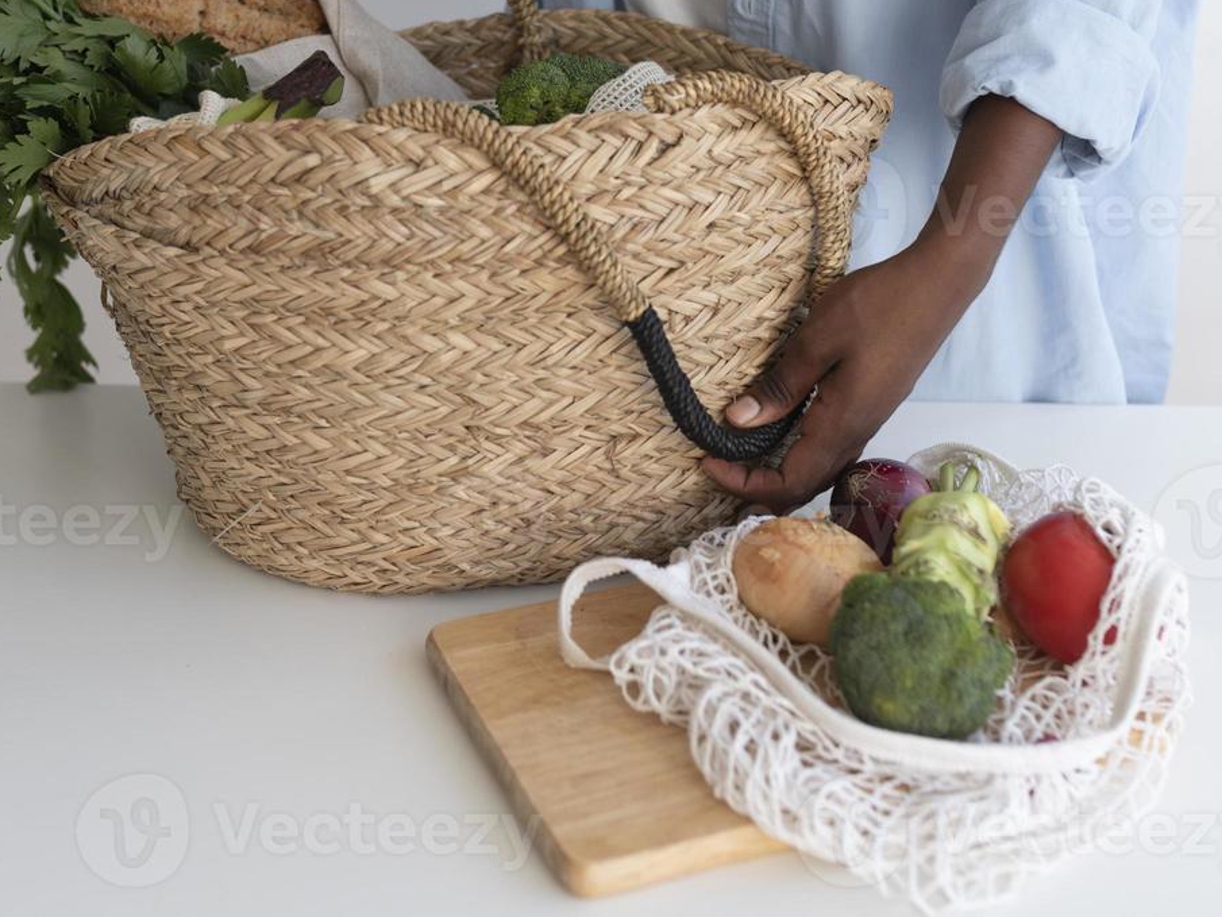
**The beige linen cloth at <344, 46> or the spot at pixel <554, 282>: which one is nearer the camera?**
Pretty sure it's the spot at pixel <554, 282>.

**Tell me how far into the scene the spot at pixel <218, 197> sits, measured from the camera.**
Around 98.4 centimetres.

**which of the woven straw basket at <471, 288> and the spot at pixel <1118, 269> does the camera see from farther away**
The spot at pixel <1118, 269> is farther.

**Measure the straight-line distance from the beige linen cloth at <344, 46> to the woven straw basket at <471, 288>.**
I get 28.5 centimetres.

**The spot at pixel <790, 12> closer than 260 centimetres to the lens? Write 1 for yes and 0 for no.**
1

